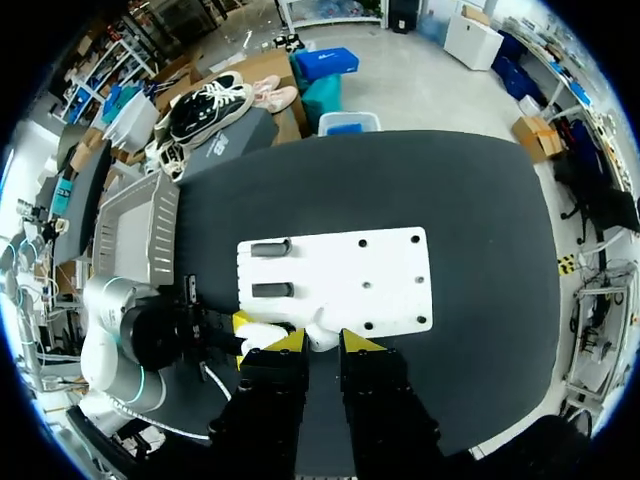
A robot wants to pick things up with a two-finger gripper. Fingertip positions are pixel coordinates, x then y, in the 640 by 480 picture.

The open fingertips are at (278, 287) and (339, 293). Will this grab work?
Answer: No

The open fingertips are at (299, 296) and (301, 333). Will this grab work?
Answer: No

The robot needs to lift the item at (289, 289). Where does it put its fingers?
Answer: [[276, 275], [278, 303]]

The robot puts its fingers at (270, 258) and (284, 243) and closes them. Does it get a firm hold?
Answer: No

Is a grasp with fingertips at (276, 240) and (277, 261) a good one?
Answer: Yes

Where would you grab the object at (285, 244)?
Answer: [[275, 237], [276, 264]]

